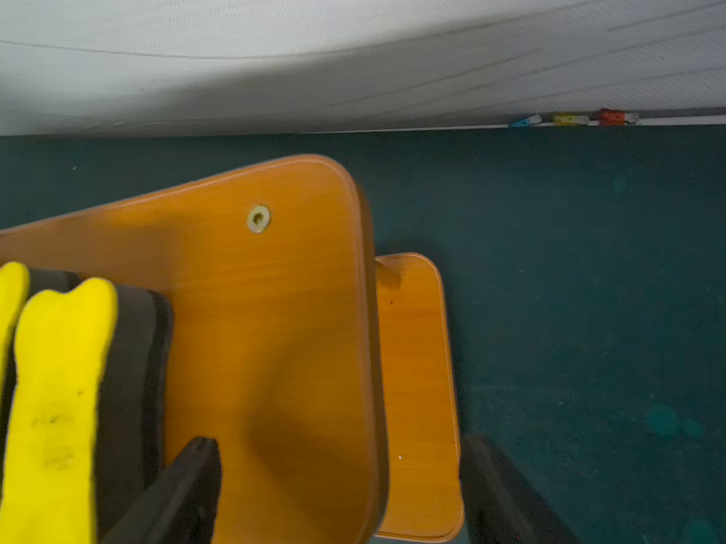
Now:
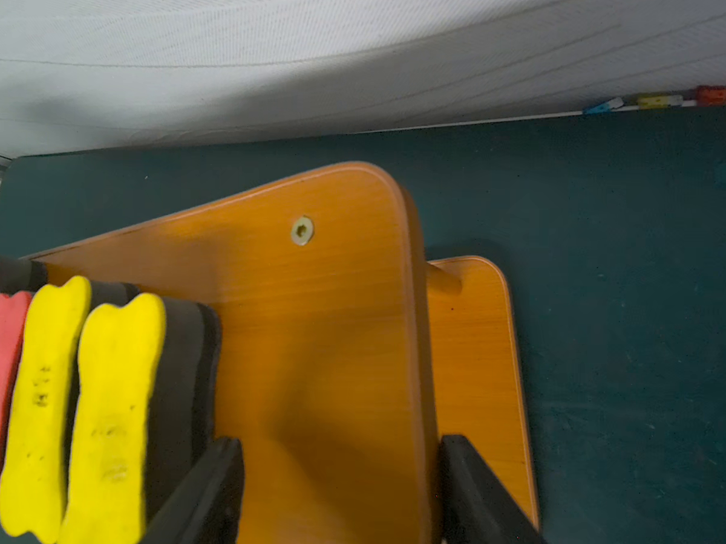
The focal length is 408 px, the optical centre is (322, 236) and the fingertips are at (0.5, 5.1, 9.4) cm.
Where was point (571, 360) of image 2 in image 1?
[495, 347]
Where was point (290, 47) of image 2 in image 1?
[239, 43]
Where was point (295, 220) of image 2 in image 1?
[251, 208]
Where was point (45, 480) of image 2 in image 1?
out of view
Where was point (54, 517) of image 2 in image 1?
out of view
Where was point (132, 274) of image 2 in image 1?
[72, 262]
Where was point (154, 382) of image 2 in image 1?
[105, 366]
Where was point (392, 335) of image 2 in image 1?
[349, 318]
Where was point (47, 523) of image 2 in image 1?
out of view
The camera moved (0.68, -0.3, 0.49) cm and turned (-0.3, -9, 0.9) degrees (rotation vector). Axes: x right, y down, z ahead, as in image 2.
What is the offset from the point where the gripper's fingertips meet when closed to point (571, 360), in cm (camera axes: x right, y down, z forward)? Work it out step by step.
In image 1: (495, 347)
Lens distortion: small
Corrected for the turn = (495, 347) rotated by (0.3, 9, -0.9) degrees = (578, 351)
Shift in y = 351 - 360 = -9 px, too small to triangulate
Estimated depth: about 19.7 cm
Right of the camera: about 12.0 cm
Down from the camera: about 5.6 cm
From the fingertips = (right, down, depth) - fingertips = (12.0, 5.6, 19.7) - (0.5, 5.1, 9.4) = (11.5, 0.5, 10.3) cm
Would the fingertips close on that exact spot? no
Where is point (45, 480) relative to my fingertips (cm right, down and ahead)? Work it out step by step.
In image 1: out of view, so can't triangulate
Estimated depth: about 11.7 cm
Right of the camera: about -8.0 cm
Down from the camera: about 6.6 cm
From the fingertips = (right, down, depth) - fingertips = (-8.0, 6.6, 11.7) - (0.5, 5.1, 9.4) = (-8.5, 1.5, 2.3) cm
Would the fingertips close on that exact spot? no
